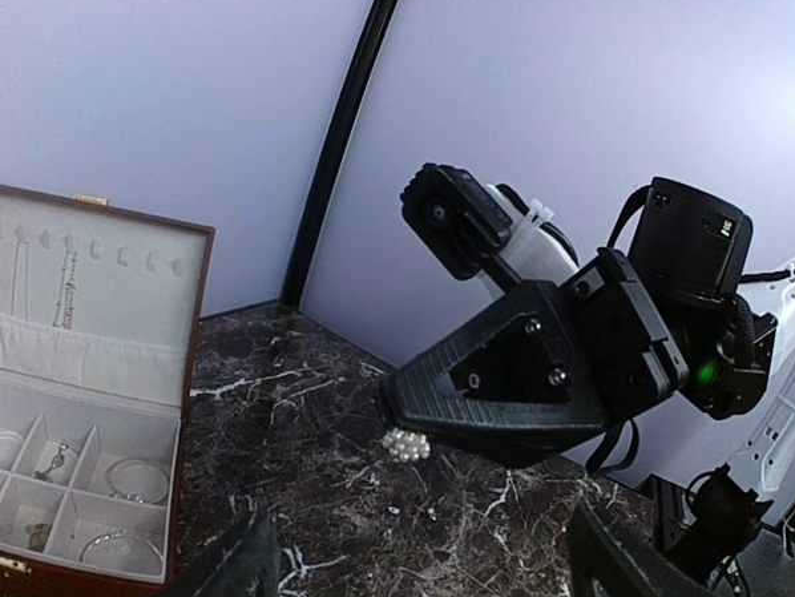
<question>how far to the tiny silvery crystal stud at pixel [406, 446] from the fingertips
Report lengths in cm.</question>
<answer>approx. 4.1 cm</answer>
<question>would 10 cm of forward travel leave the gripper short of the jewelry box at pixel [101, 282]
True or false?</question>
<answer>true</answer>
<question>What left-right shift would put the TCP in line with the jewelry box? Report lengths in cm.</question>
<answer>left 27.4 cm</answer>
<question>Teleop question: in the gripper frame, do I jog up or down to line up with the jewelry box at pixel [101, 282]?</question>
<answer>down</answer>
